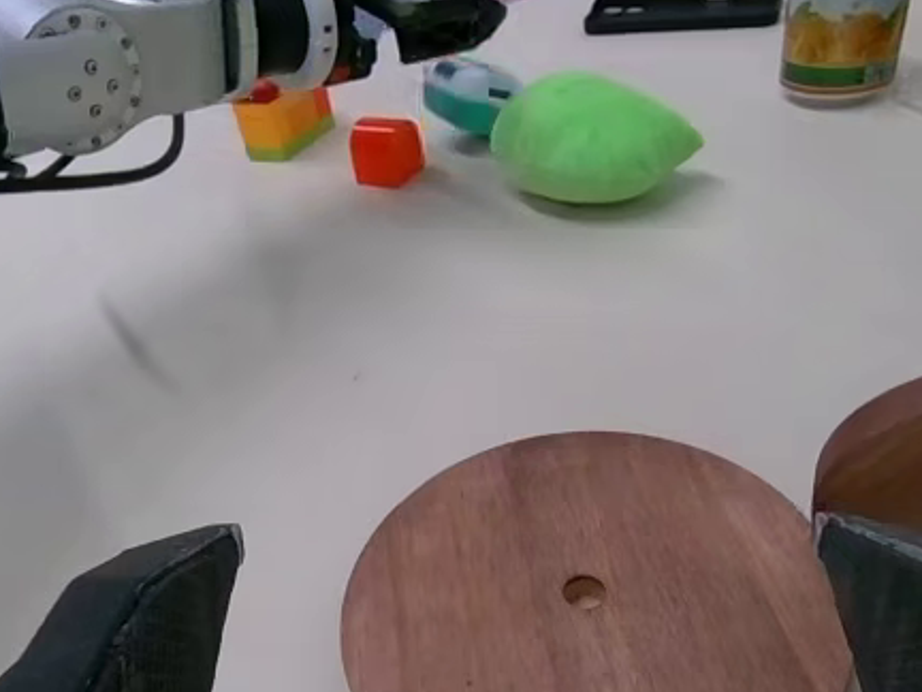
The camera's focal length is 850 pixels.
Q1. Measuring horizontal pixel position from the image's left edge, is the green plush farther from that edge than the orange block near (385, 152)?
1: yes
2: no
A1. 1

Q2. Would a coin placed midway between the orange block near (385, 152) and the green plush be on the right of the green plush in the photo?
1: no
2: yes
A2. 1

